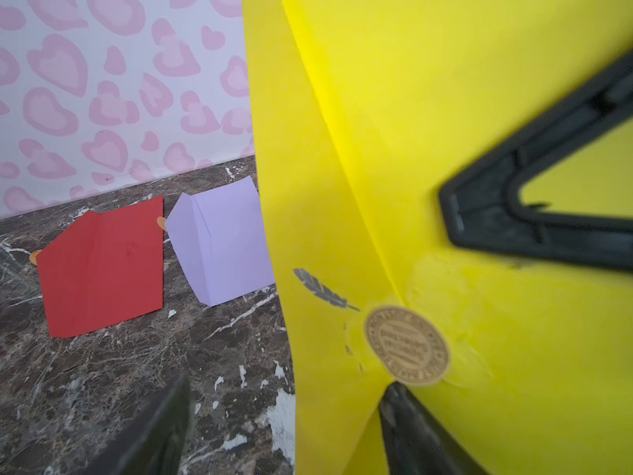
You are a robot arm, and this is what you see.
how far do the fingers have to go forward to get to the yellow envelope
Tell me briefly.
Roughly 18mm.

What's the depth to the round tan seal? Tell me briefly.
Around 79mm.

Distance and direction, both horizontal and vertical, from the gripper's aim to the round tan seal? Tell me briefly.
40mm right and 24mm up in the end effector's frame.

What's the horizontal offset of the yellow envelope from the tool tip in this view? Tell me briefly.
29mm right.

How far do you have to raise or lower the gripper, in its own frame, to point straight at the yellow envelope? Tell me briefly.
Approximately 89mm up.

